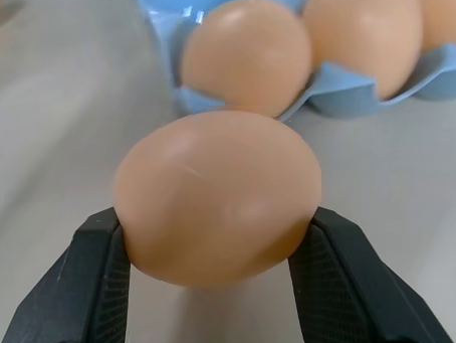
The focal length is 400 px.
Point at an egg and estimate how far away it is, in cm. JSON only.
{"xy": [218, 193], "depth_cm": 7.7}
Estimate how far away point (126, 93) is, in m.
0.166
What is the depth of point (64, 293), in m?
0.063
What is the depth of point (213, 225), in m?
0.077
